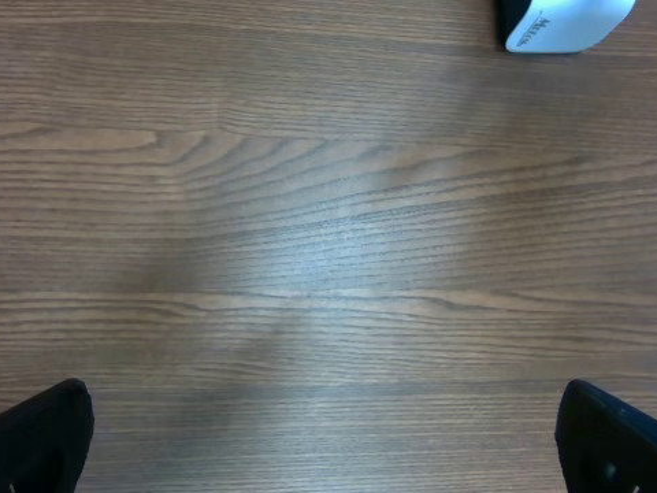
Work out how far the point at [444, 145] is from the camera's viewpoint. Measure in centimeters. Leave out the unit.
37.3
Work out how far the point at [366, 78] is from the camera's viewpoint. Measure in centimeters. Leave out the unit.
36.7
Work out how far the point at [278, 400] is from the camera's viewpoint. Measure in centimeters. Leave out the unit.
33.1
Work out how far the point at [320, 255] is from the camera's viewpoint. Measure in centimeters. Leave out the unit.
34.7
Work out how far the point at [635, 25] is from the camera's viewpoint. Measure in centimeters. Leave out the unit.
41.8
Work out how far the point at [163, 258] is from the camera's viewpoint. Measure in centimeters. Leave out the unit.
32.6
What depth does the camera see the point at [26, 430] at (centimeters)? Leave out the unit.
7.2
